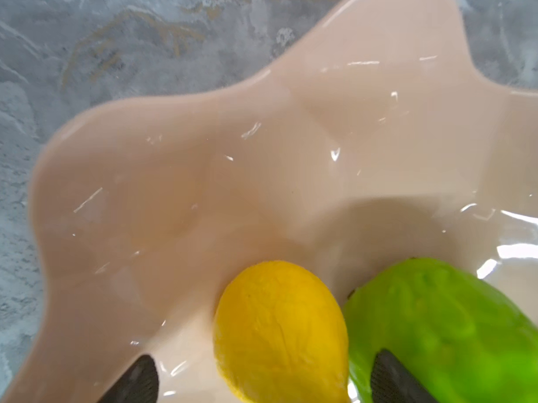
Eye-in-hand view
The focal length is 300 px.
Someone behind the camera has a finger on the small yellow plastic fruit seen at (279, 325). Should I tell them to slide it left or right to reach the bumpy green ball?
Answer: right
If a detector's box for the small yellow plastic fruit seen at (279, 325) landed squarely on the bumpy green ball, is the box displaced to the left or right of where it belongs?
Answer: right
